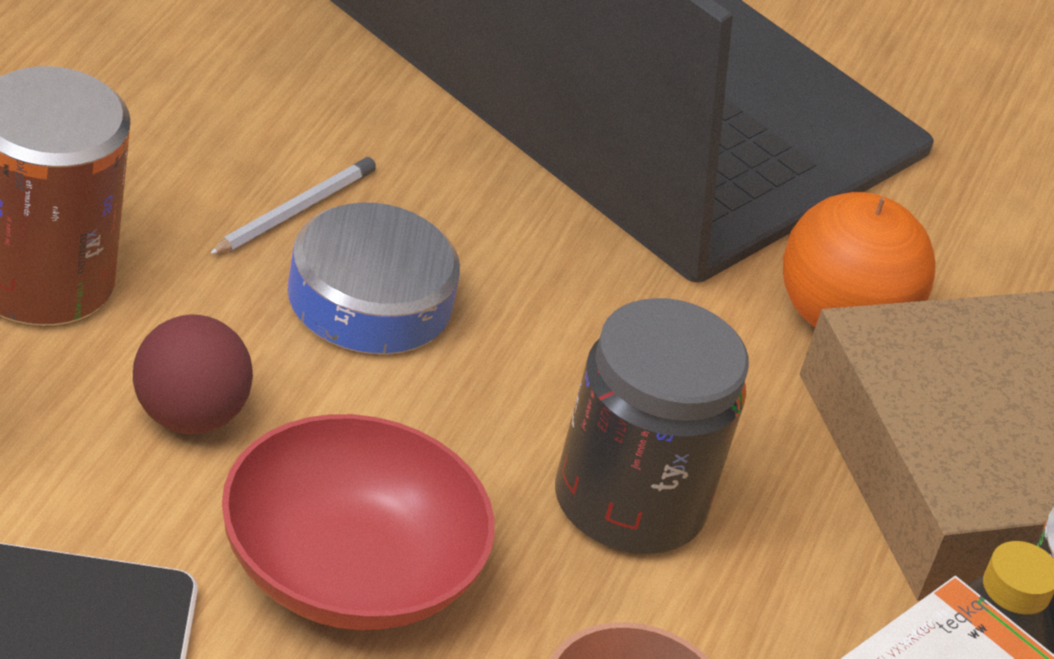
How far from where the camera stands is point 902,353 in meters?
1.31

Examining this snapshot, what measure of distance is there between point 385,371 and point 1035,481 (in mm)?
324

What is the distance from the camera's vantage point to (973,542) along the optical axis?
48.58 inches

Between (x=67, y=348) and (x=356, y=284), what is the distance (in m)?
0.14

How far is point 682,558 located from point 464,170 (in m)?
0.29

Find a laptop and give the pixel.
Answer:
(660,111)

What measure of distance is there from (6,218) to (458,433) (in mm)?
241

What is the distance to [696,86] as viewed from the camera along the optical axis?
50.63 inches

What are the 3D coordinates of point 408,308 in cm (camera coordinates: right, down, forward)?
(-5.9, -1.0, 129.4)

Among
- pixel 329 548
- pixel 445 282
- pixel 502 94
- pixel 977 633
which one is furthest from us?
pixel 502 94

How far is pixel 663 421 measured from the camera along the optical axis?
1184 millimetres

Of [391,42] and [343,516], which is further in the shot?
[391,42]

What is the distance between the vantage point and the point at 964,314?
4.410 feet

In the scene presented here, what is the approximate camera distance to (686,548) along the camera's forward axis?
1253 millimetres

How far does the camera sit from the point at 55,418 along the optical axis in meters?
1.24

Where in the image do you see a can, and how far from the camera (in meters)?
(373,278), 1.302 meters

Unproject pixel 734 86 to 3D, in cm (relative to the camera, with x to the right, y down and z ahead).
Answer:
(12.0, -14.1, 151.7)

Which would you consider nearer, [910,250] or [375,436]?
[375,436]

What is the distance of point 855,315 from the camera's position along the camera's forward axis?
4.356 feet
